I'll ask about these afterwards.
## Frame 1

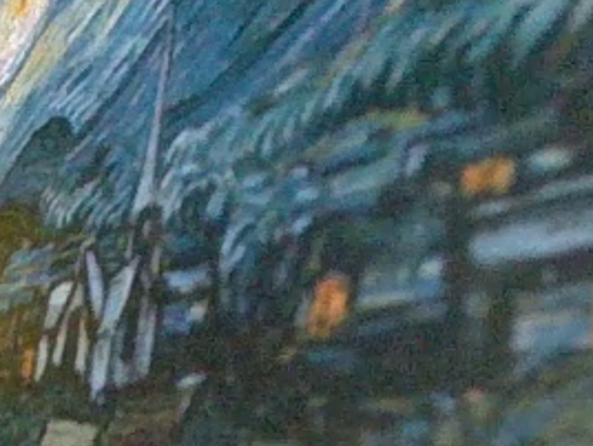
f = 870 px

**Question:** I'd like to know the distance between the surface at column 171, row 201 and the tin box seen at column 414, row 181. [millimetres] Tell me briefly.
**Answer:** Best guess: 23 millimetres.

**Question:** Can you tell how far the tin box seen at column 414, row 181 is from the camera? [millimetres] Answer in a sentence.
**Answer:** Its depth is about 44 millimetres.

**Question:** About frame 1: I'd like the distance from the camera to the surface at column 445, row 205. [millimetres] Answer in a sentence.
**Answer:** The depth is 42 millimetres.

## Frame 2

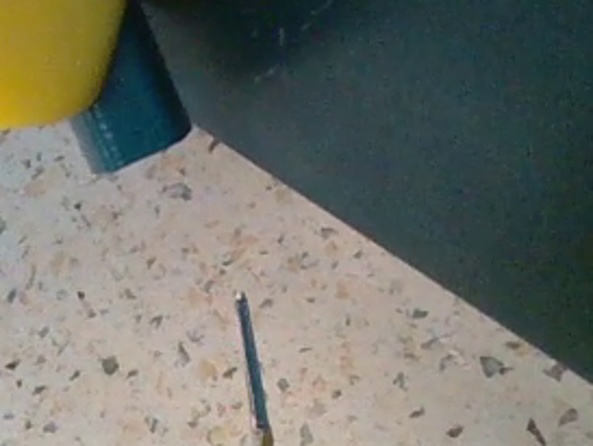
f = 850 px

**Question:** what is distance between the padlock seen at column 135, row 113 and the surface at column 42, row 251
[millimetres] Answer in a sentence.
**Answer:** The distance is about 111 millimetres.

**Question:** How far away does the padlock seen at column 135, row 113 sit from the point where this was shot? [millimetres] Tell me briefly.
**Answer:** Approximately 76 millimetres.

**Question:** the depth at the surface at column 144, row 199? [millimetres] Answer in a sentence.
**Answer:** The depth is 174 millimetres.

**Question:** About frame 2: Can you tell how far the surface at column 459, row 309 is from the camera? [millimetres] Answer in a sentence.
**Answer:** Its depth is about 142 millimetres.

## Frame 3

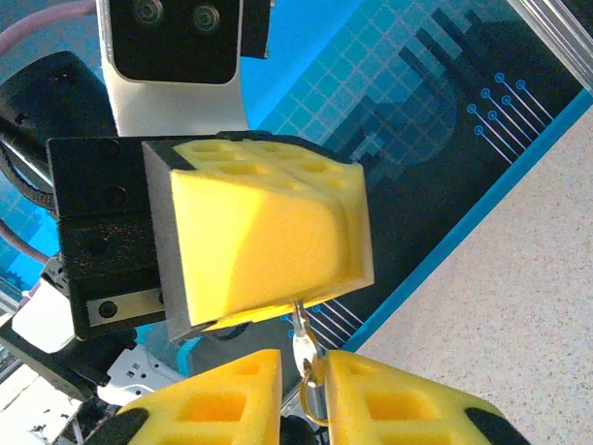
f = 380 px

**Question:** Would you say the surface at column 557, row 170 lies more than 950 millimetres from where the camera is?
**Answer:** no

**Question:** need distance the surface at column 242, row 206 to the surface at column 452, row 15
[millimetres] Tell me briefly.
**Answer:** Looks like 763 millimetres.

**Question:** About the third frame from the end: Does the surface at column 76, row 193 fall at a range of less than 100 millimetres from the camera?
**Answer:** yes

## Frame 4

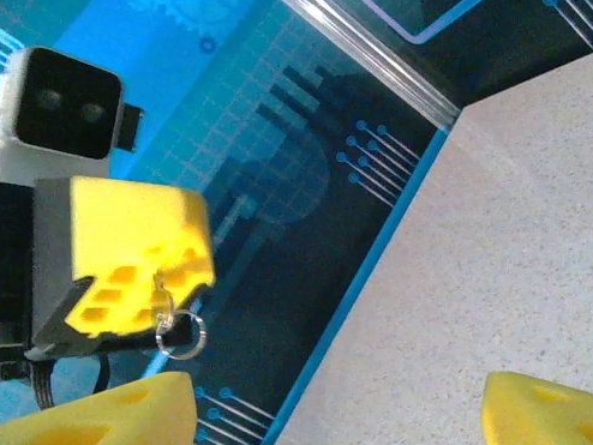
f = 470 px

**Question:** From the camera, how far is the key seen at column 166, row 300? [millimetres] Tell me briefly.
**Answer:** 169 millimetres or so.

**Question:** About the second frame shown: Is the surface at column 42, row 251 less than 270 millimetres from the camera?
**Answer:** yes

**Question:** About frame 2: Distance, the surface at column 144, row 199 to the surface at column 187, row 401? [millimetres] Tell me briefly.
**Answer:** About 44 millimetres.

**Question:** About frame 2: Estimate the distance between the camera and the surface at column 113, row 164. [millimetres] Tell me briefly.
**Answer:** About 77 millimetres.

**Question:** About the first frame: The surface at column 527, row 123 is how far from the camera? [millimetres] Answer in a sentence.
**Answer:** I'd estimate 40 millimetres.

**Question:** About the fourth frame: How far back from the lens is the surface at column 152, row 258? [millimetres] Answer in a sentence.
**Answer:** It's 153 millimetres away.

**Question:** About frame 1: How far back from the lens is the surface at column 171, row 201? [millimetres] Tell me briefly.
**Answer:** Around 61 millimetres.

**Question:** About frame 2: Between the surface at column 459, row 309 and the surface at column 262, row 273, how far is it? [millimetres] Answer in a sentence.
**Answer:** That's roughly 37 millimetres.

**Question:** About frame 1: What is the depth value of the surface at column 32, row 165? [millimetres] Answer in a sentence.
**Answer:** It's about 86 millimetres away.

